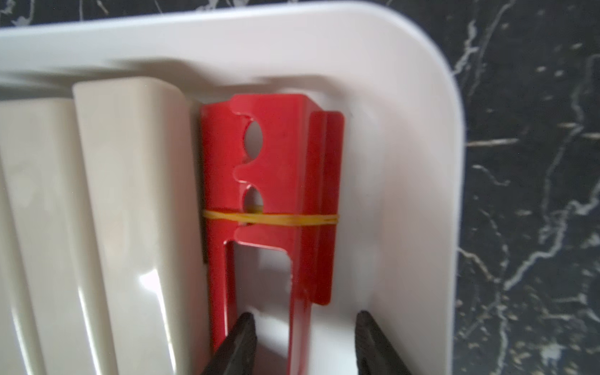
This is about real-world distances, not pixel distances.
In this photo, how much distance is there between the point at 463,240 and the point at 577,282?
41 millimetres

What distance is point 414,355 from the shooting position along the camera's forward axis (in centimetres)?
7.2

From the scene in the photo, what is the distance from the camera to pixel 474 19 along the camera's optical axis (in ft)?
0.269

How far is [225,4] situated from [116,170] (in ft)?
0.240

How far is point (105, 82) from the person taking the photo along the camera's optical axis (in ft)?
0.223

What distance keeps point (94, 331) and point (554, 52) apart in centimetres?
17.5

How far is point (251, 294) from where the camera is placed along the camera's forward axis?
0.105 meters

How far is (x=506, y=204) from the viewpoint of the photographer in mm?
86

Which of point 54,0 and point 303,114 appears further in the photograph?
point 54,0

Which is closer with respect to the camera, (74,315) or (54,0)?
(74,315)

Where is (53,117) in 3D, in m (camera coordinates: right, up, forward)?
(-0.071, 0.019, 0.072)

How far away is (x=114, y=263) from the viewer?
74 mm

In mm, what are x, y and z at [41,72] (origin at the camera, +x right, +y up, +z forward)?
(-92, 38, 89)

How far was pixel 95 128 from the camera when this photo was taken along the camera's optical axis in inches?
2.76

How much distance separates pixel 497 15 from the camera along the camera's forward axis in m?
0.081

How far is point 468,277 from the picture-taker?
91mm

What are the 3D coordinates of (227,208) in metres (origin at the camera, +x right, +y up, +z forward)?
(-0.024, -0.006, 0.080)

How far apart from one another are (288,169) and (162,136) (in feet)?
0.120

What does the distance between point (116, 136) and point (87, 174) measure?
0.016m

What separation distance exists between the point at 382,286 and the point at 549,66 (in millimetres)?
94

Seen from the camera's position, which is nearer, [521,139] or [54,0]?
[521,139]
